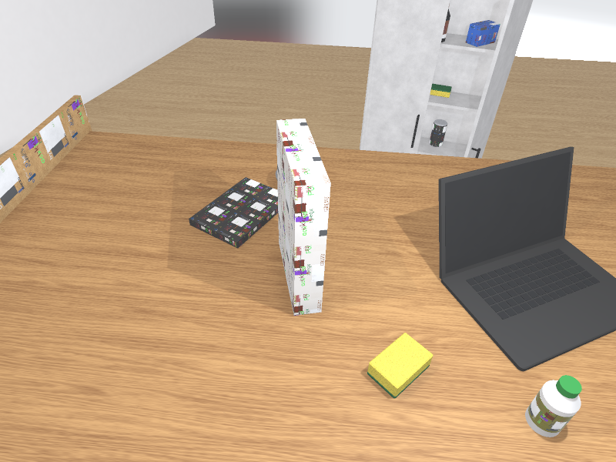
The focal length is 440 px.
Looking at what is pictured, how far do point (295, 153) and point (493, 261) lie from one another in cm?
52.9

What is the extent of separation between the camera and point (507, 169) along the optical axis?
0.91 metres

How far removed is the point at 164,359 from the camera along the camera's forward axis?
0.78 metres

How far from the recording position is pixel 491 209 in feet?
3.04

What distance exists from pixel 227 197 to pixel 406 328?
21.37 inches

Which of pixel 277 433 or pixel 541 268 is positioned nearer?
pixel 277 433

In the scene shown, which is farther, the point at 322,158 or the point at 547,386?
the point at 322,158

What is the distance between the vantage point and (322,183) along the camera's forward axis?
2.196ft

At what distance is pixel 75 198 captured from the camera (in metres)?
1.13

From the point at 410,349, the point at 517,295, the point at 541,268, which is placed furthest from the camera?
the point at 541,268

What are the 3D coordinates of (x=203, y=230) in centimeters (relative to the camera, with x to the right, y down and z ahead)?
(-24.4, -0.1, 103.8)

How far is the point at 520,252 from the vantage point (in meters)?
1.00

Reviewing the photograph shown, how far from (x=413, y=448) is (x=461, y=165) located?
860 millimetres

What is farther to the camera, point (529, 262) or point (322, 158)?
point (322, 158)

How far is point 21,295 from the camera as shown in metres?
0.88

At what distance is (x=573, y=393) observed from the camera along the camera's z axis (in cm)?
63.3

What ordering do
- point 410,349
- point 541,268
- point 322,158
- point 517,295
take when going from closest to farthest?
point 410,349
point 517,295
point 541,268
point 322,158

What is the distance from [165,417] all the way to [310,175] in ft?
1.46

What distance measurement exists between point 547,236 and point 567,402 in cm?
47.6

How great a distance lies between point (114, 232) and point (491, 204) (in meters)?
0.84

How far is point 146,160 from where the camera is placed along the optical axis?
1.27 metres

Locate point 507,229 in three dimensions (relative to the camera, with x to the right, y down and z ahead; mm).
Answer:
(433, -4, 962)

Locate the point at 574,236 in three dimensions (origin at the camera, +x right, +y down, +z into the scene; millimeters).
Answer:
(639, 14, 1066)
